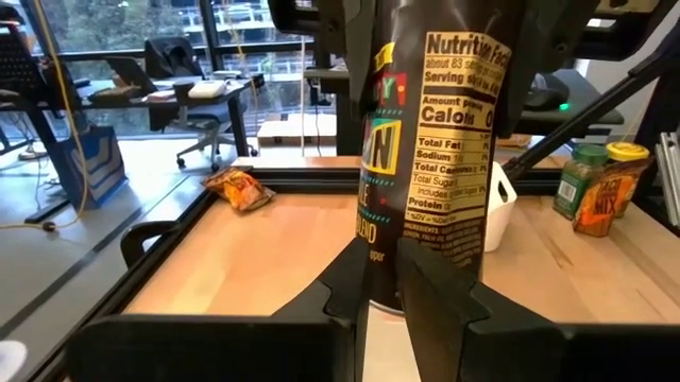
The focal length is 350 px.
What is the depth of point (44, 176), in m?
2.79
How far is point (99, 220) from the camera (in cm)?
220.6
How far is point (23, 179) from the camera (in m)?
2.77
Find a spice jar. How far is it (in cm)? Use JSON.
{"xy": [584, 168], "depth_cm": 48.0}
